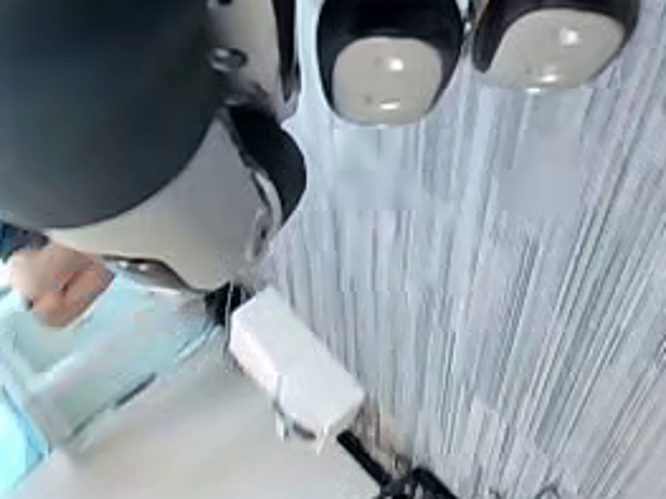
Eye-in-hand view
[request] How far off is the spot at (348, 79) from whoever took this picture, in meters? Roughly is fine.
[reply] 0.11 m
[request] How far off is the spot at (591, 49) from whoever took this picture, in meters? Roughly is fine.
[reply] 0.11 m
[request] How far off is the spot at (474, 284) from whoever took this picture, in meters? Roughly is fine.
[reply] 1.40 m
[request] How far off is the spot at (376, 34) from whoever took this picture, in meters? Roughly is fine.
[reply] 0.10 m
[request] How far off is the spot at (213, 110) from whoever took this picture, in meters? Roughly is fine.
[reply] 0.10 m
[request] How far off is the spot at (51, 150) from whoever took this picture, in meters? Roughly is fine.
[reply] 0.08 m
